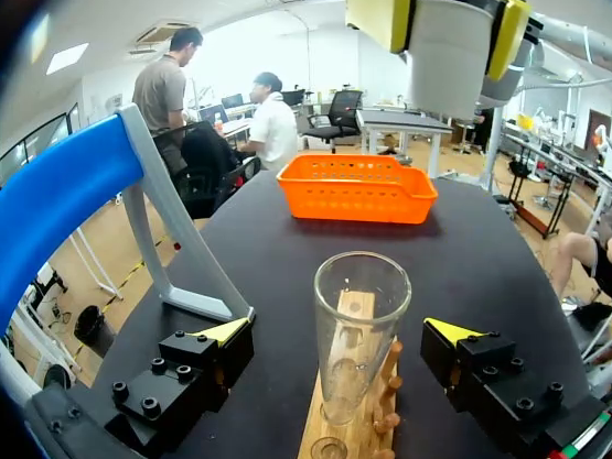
Give me the range from the camera to the point at (180, 165). Report lengths in mm. No need to be exact.
1170 millimetres.

Find the distance between the point at (411, 326) and the camera. Report lengths in mm. No need to be exact.
242 millimetres.

Estimate the distance that separates the point at (408, 181) and the point at (411, 326). Report lengths in mm. No need to be exact.
351 millimetres.

How far does the camera sit from the point at (408, 181) (mm)? No need to be exact.
486 millimetres.

So how far away from us is the point at (181, 175) in this picture (mm)? No need to be exact.
1230 millimetres.

how much further is the point at (196, 62) than the point at (271, 222) from the cam
Report lengths in mm. No need to be exact.
3726 millimetres.

